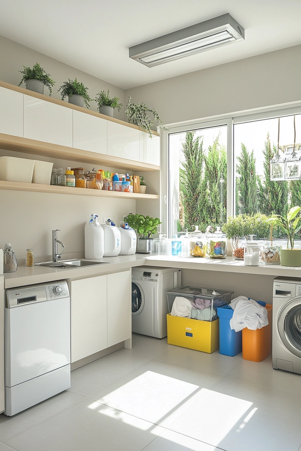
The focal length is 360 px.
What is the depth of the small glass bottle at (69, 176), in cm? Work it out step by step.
Opposite edges: (69, 167), (70, 186)
Actual span ≈ 17.6 cm
Apparent span = √((70 − 69)² + (186 − 167)²) = 19 px
Depth = focal length × actual span / apparent span = 360 × 17.6 / 19 = 333.5 cm
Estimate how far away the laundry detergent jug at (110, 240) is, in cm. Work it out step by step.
Opposite edges: (109, 218), (113, 256)
Actual span ≈ 39.5 cm
Apparent span = √((113 − 109)² + (256 − 218)²) = 38 px
Depth = focal length × actual span / apparent span = 360 × 39.5 / 38 = 374.2 cm
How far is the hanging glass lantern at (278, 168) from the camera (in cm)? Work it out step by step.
Opposite edges: (277, 153), (277, 181)
Actual span ≈ 27.7 cm
Apparent span = 181 − 153 = 28 px
Depth = focal length × actual span / apparent span = 360 × 27.7 / 28 = 356.1 cm
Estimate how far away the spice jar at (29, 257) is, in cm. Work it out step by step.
Opposite edges: (29, 248), (29, 266)
Actual span ≈ 15.0 cm
Apparent span = 266 − 248 = 18 px
Depth = focal length × actual span / apparent span = 360 × 15.0 / 18 = 300.0 cm
